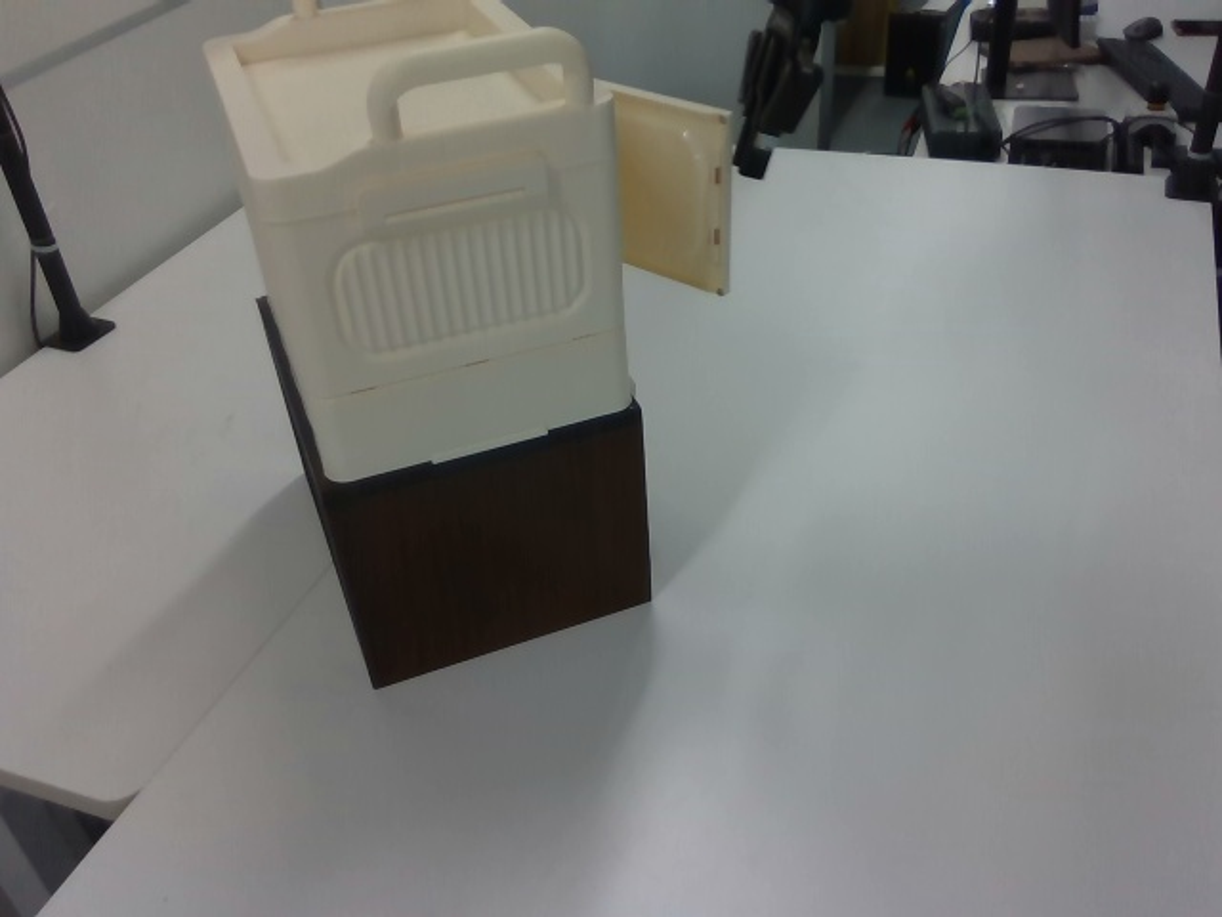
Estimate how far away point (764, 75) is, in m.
0.890
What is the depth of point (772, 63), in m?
0.886
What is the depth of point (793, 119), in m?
0.883
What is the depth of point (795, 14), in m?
0.862
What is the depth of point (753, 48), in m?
0.947
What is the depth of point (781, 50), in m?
0.878
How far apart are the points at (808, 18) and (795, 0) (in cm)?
1.6
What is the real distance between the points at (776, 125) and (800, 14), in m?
0.080
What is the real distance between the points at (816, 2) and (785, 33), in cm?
3.4
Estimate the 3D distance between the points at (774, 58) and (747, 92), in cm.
6.5
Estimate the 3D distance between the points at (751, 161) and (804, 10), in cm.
11.9
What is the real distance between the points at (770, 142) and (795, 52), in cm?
7.3
